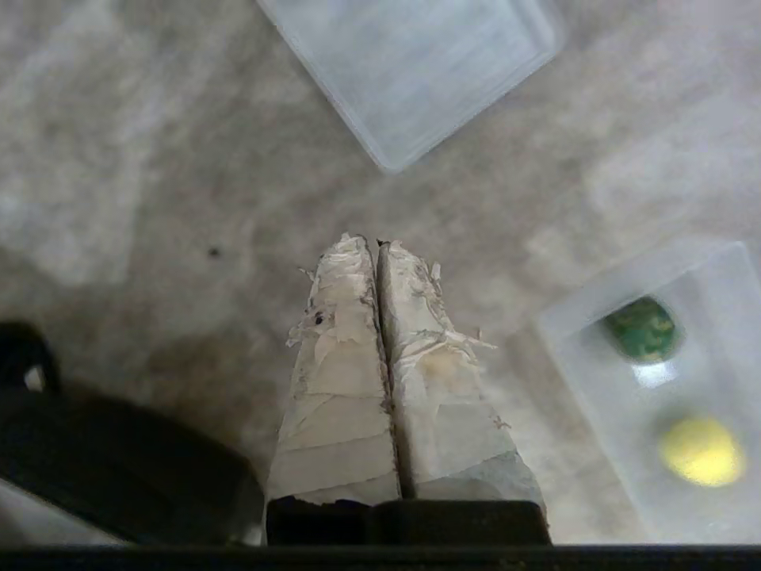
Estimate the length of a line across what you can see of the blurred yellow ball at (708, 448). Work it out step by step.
Real size ≈ 6.5 cm
Edge pixels: (681, 476), (728, 429)
Size in the image = sqrt((728 - 681)^2 + (476 - 429)^2) = 66 px
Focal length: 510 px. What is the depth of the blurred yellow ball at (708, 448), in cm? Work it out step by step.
Depth = focal length * real size / size in the image = 510 * 6.5 / 66 = 50.2 cm
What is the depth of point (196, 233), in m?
0.48
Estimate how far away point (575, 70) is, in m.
0.43
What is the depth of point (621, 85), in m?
0.43
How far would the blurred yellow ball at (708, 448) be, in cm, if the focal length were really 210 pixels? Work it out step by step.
Depth = focal length * real size / size in the image = 210 * 6.5 / 66 = 20.7 cm
